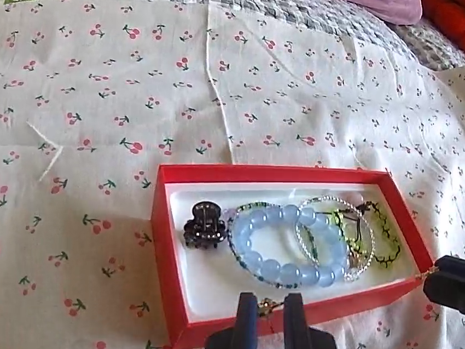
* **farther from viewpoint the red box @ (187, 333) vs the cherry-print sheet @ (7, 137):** The cherry-print sheet
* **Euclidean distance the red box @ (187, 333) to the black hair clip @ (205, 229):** 56 mm
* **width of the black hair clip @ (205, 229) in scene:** 22 mm
